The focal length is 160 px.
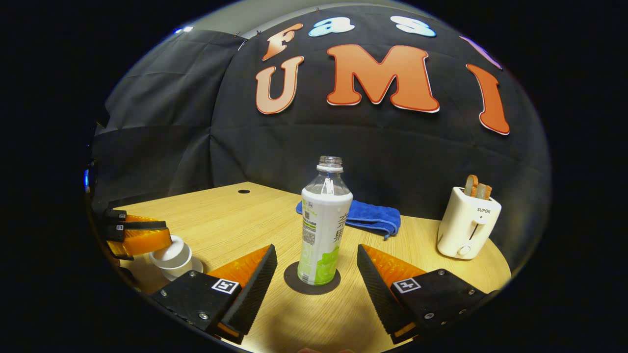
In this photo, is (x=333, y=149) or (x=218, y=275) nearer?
(x=218, y=275)

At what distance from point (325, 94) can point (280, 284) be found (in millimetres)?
564

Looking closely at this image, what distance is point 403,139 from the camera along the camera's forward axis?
36.7 cm

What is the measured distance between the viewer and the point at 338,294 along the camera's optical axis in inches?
7.08

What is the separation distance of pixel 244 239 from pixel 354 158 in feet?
1.27

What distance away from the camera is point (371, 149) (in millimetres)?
425

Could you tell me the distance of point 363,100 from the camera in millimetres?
388

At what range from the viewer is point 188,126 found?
0.66 meters

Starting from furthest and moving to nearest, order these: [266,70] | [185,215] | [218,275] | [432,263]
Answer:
1. [266,70]
2. [185,215]
3. [432,263]
4. [218,275]

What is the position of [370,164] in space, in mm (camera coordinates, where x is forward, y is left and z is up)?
(439, -161, 54)

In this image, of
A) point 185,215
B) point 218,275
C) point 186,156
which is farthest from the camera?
point 186,156

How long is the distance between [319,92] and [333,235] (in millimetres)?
488

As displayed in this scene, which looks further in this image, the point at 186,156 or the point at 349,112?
the point at 186,156

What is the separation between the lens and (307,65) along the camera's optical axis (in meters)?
0.44

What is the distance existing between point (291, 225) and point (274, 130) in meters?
0.42

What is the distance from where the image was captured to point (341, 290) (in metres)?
0.19

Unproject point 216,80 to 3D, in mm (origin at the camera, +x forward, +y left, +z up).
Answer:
(689, 663, 767)

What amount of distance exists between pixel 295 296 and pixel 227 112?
3.117 ft

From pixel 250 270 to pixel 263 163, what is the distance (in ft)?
2.00

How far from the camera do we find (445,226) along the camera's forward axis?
0.26 metres

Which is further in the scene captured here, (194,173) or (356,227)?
(194,173)

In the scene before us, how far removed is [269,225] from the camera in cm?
36.7

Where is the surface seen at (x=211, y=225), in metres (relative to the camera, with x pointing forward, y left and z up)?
(0.334, 0.269, -0.132)
